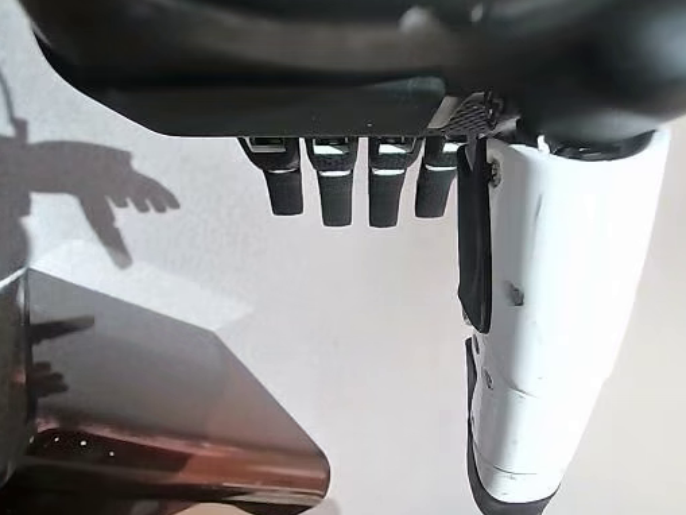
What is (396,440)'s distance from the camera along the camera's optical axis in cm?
109.5

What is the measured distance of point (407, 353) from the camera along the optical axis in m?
1.092

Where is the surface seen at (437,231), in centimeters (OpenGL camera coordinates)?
(24.6, 6.8, -112.1)

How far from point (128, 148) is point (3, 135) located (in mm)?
138

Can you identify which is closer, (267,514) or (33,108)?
(267,514)

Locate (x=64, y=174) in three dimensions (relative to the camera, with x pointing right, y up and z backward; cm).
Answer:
(-36.2, 10.8, -58.8)

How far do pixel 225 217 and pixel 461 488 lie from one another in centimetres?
111.2

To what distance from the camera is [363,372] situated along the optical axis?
99.5 centimetres

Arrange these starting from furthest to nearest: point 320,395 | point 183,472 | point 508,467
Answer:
point 320,395 > point 183,472 > point 508,467

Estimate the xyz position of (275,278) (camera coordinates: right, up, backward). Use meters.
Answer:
(-0.124, -0.039, -0.817)

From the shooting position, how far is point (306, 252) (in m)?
0.855

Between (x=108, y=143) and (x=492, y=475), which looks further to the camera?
(x=108, y=143)

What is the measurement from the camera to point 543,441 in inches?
3.57

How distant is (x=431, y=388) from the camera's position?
1.173 meters

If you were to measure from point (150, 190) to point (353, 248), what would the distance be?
421 mm

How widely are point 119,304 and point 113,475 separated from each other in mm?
367

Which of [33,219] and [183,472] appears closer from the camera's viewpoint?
[183,472]

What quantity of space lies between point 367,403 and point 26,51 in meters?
0.873

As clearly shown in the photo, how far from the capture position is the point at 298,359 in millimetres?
871

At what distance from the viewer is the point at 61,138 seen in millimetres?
581

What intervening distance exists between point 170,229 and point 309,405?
0.452m

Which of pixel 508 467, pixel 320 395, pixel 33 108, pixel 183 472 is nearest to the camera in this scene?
pixel 508 467

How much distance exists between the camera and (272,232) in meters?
0.801
